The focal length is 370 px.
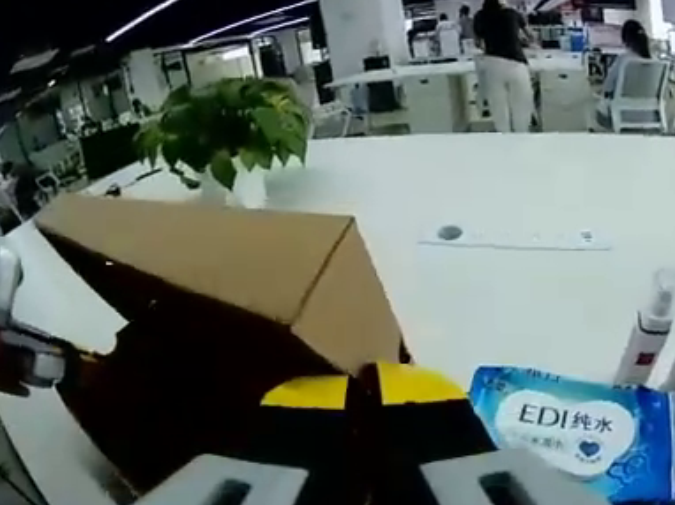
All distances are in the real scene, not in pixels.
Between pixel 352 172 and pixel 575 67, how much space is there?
7.942ft

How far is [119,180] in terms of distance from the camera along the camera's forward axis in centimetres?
136.9

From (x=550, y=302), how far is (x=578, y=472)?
22.8 centimetres

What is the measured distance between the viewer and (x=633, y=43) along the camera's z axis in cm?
147.1

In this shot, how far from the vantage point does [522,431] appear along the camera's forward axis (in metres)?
0.217

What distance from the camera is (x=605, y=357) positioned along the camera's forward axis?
28.0 centimetres

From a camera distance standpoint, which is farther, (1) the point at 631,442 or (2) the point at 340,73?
(2) the point at 340,73

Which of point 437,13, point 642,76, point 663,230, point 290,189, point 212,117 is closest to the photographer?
point 663,230

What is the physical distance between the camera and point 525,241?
47.8 centimetres

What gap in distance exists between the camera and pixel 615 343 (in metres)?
0.287

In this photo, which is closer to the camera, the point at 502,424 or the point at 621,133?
the point at 502,424

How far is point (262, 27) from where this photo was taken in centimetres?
531.0

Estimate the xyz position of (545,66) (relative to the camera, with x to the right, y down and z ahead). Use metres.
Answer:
(1.571, -1.372, 2.233)

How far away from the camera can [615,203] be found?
0.493m

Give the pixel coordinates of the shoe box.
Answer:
(219, 315)

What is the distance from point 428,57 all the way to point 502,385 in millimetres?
5492

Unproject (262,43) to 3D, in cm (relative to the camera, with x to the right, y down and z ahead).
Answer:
(-128.9, -337.3, 530.6)

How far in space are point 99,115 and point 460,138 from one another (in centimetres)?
603.0
